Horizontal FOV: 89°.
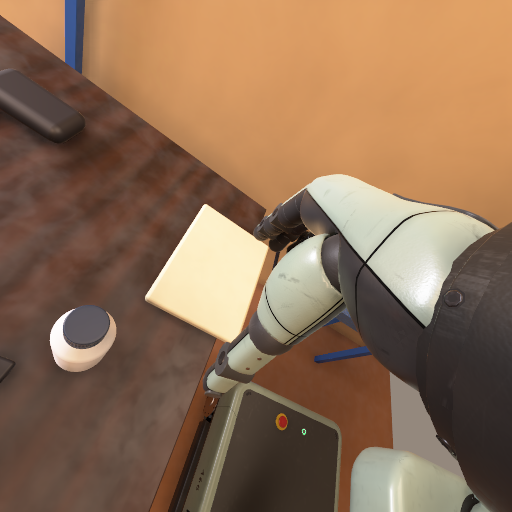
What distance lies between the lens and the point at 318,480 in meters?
0.849

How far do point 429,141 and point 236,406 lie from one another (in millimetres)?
934

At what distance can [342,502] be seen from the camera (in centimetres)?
113.4

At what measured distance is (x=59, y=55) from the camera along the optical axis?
2.553ft

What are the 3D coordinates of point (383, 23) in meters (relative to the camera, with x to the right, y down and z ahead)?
(0.266, -0.485, 0.543)

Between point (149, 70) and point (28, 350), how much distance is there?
0.799m

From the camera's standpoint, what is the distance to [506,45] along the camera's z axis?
0.519m

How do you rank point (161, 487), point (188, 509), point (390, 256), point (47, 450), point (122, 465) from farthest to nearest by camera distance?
point (161, 487) > point (188, 509) > point (122, 465) > point (47, 450) > point (390, 256)

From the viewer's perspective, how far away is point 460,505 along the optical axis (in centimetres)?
41.5

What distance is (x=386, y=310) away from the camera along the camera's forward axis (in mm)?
61

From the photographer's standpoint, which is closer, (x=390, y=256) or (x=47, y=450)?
(x=390, y=256)

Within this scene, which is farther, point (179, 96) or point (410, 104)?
point (179, 96)

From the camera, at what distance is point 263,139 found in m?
0.801

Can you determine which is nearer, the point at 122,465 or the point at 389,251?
the point at 389,251

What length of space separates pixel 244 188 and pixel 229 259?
2.053 ft

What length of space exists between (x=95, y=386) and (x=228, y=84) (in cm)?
75.6

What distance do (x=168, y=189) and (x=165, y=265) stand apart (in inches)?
5.25

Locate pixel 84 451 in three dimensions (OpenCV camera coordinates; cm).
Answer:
(-15.2, 17.3, 23.0)

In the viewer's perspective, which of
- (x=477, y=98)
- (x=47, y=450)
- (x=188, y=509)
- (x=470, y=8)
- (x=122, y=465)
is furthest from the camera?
(x=188, y=509)

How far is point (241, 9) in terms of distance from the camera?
0.588 metres

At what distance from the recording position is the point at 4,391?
0.720 ft

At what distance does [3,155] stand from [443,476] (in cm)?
76.7

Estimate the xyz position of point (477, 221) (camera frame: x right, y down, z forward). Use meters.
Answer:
(0.055, -0.009, 0.065)
